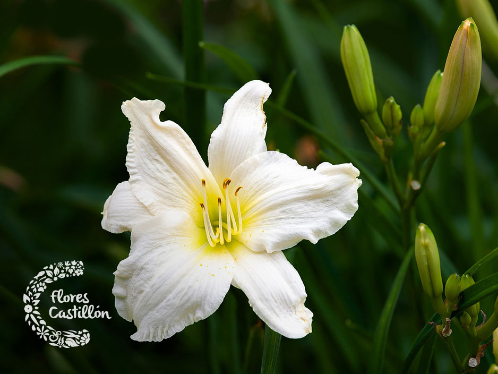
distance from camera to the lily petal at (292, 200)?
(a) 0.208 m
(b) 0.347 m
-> b
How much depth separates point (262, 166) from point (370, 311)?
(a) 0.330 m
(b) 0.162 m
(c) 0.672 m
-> b
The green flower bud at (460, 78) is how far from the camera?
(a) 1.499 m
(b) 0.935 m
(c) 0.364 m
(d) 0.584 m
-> c
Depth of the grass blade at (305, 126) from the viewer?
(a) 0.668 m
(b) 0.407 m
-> b
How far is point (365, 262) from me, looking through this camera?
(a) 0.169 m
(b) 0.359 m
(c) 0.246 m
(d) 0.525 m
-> d
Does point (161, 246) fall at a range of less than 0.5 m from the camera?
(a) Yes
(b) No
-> a
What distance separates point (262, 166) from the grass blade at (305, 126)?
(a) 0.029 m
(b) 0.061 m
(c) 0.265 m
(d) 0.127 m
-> b
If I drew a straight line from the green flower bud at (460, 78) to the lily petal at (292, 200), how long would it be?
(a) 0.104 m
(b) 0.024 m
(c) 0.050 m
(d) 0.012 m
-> a
